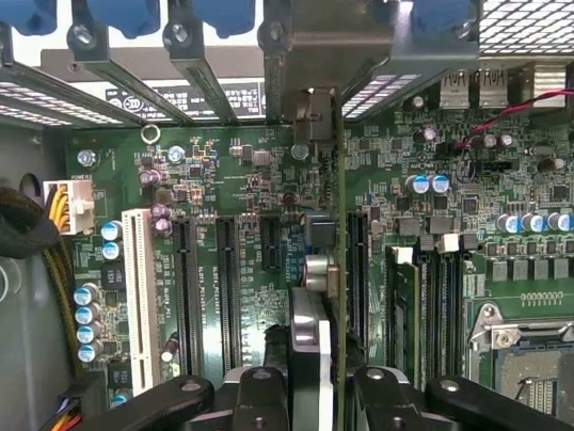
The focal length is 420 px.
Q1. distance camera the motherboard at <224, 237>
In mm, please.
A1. 198

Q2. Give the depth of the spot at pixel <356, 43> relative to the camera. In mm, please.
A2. 90

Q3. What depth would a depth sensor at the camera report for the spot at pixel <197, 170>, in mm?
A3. 195

